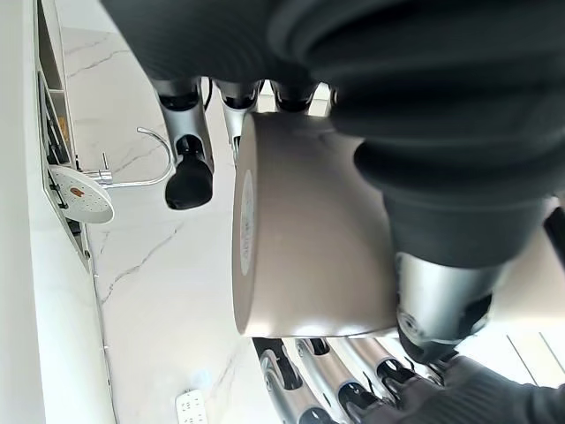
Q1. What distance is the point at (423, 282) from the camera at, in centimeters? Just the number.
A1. 7.5

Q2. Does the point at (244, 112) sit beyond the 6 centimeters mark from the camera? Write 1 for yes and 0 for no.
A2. 1

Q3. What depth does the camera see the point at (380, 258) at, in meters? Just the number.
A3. 0.090

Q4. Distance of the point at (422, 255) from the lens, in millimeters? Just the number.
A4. 70

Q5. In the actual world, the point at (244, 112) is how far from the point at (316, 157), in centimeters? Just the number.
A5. 6.9

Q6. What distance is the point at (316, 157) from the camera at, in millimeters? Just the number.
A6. 91

